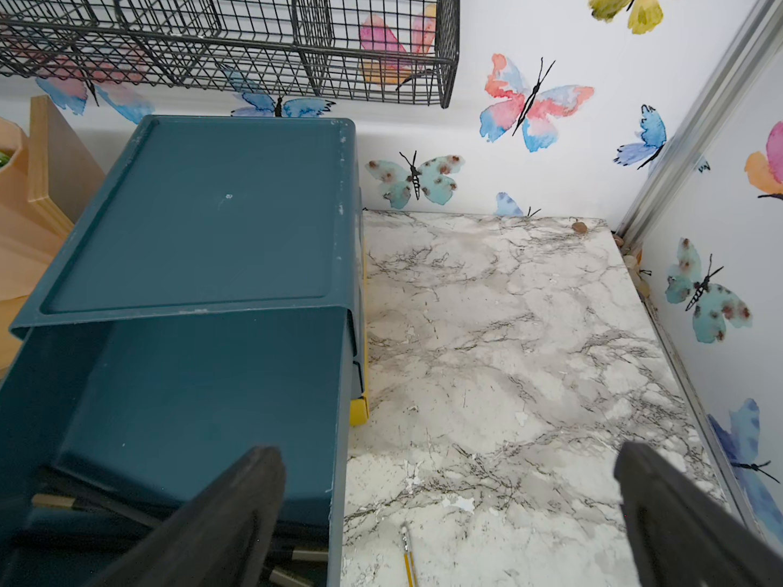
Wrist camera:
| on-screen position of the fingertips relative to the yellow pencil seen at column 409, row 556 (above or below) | Above. |
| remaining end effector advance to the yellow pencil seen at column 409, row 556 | 12.3 centimetres. |
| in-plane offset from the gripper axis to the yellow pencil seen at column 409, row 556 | 2.9 centimetres left, 28.8 centimetres down. |
